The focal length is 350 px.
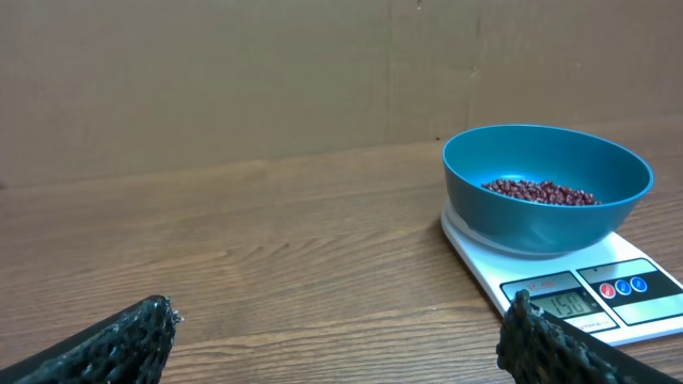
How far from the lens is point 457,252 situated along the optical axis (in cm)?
36.4

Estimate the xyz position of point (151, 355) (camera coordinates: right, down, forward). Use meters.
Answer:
(-0.048, 0.041, 0.086)

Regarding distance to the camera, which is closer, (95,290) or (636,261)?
(636,261)

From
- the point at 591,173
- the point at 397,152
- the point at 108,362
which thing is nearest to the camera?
the point at 108,362

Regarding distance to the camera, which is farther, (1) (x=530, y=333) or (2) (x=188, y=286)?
(2) (x=188, y=286)

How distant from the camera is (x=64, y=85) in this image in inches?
20.35

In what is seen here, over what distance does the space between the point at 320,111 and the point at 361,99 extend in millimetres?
71

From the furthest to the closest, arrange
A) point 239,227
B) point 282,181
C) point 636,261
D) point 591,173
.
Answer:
point 282,181, point 239,227, point 591,173, point 636,261

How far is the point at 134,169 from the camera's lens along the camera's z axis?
595 millimetres

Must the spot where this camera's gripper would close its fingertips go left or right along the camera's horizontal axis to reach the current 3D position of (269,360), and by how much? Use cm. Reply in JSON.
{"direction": "left", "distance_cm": 5.7}

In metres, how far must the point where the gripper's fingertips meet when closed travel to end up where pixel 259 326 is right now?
0.23

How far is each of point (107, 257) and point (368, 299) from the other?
31.0 centimetres

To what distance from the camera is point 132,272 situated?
374mm

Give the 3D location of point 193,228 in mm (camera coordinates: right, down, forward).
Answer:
(-189, 45, 438)

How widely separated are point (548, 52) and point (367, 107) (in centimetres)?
32.0

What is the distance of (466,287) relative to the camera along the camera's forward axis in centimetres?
32.2

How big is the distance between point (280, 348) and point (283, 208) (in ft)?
0.71

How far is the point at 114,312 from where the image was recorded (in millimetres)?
326

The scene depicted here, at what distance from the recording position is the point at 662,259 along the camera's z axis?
0.33m

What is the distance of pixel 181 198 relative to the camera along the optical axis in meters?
0.51

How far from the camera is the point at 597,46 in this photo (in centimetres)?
58.9

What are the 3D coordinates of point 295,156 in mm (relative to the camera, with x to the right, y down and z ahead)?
(-85, -65, 613)

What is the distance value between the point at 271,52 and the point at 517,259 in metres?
0.44

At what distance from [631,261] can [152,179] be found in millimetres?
638

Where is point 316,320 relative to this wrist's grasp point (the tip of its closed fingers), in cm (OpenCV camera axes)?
(-2.2, 7.7, 20.6)

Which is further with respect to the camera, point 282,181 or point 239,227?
point 282,181

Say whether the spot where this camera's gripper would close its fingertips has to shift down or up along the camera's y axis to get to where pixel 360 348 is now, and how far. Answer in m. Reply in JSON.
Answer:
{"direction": "down", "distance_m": 0.090}
